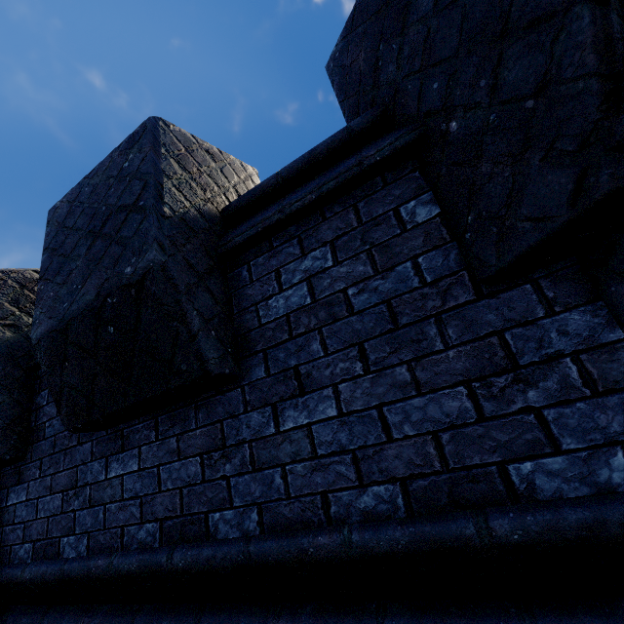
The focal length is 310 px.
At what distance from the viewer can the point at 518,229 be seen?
1.13m

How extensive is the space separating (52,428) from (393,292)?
3084 millimetres

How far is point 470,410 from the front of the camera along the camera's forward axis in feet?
4.02

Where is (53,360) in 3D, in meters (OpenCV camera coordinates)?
(-1.72, 0.32, 2.08)

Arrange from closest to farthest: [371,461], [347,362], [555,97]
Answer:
1. [555,97]
2. [371,461]
3. [347,362]

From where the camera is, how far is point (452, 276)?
54.2 inches

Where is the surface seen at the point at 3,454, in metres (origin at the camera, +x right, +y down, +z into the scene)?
(-2.62, 1.21, 2.65)

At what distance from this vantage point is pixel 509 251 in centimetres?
117

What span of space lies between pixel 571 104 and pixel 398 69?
3.42 feet

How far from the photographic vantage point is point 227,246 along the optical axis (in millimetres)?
2012

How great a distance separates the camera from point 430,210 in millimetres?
1500

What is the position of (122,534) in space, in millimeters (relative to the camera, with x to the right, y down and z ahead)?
(-1206, 1416, 1983)

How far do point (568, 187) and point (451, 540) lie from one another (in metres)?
1.24

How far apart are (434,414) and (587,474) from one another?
1.61 feet

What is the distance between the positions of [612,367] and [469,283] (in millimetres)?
541

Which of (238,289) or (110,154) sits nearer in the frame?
(238,289)

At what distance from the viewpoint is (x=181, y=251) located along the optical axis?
70.0 inches

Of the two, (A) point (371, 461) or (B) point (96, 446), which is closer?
(A) point (371, 461)

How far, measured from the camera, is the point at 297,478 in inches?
59.3

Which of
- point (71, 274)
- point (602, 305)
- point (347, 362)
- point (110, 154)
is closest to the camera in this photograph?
point (602, 305)

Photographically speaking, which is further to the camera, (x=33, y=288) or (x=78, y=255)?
(x=33, y=288)

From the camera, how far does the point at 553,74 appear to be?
0.97 m

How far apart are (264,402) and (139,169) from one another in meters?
1.64
